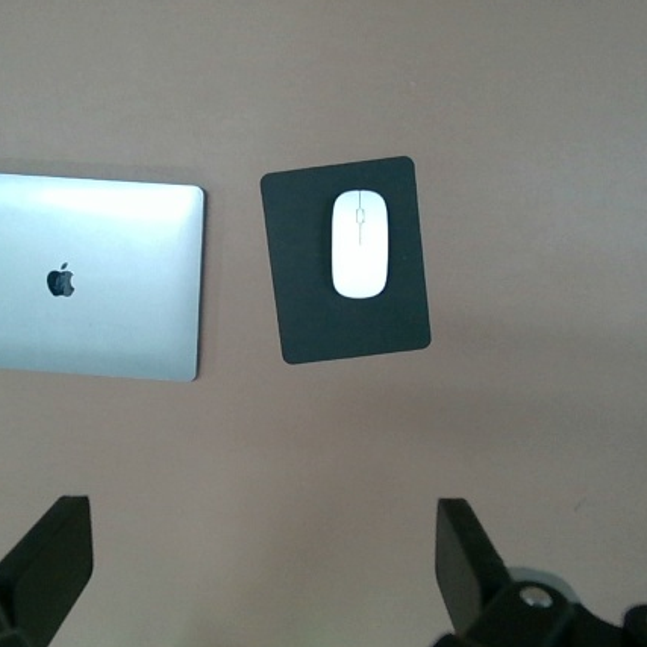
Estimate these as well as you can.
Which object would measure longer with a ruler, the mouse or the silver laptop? silver laptop
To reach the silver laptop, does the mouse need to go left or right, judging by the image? left
